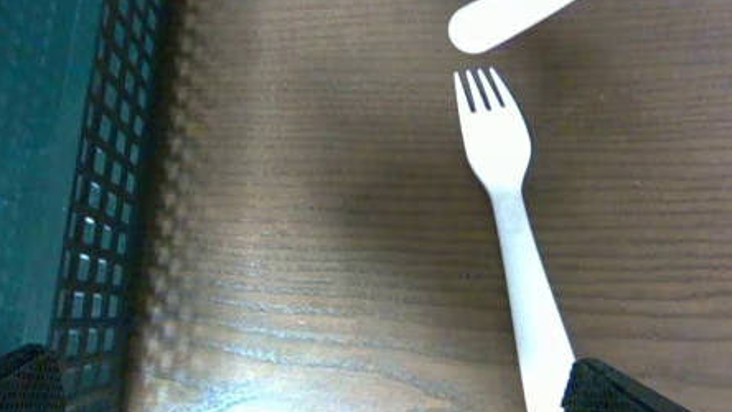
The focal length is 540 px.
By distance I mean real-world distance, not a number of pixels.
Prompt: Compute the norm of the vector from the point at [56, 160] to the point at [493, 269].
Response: 0.163 metres

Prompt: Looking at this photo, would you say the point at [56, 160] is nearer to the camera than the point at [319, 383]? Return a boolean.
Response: true

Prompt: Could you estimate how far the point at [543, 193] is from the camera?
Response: 0.227 metres

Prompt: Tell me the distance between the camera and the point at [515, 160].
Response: 0.223 metres

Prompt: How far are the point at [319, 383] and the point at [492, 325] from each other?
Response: 0.072 metres

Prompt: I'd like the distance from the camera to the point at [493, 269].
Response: 0.221 metres

